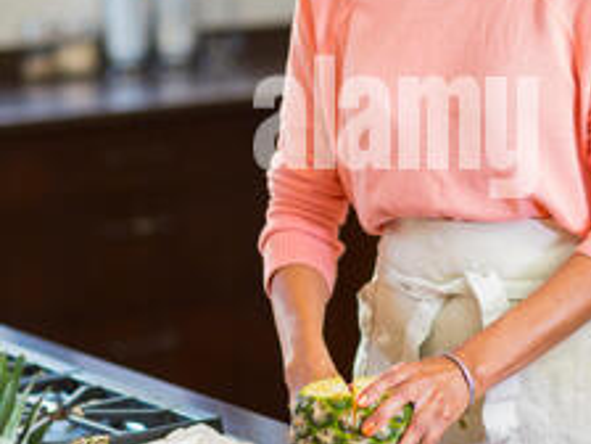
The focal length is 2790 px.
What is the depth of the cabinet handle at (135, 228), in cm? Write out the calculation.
Endpoints: (102, 227), (169, 226)
Real size ≈ 11.4 cm
Size in the image = √((169 - 102)² + (227 - 226)²) = 67 px
Depth = focal length × real size / size in the image = 2790 × 11.4 / 67 = 474.7 cm
